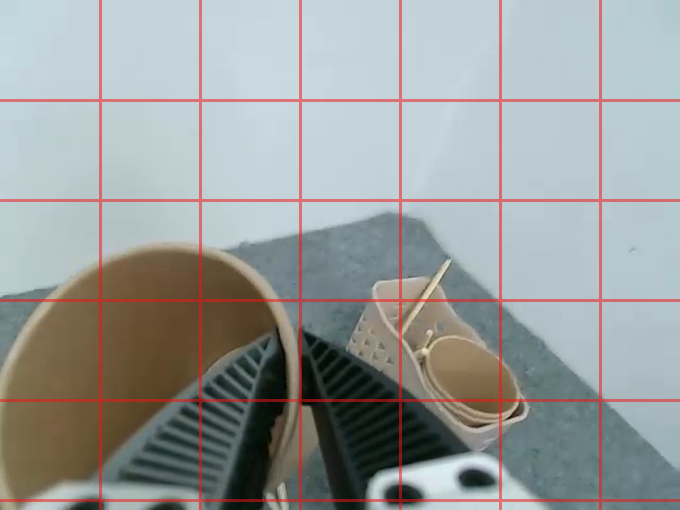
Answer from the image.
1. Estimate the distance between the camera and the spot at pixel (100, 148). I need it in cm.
roughly 47.3 cm
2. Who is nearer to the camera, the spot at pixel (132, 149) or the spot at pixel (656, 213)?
the spot at pixel (132, 149)
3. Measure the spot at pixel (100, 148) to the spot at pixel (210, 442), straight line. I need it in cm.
roughly 45.4 cm
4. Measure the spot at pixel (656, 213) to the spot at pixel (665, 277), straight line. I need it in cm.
roughly 8.0 cm
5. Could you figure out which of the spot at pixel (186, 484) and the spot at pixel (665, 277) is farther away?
the spot at pixel (665, 277)
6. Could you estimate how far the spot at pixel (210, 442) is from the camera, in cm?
roughly 8.8 cm
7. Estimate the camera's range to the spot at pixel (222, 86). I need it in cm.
roughly 50.6 cm
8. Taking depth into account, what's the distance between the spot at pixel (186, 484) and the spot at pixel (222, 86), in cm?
roughly 48.3 cm
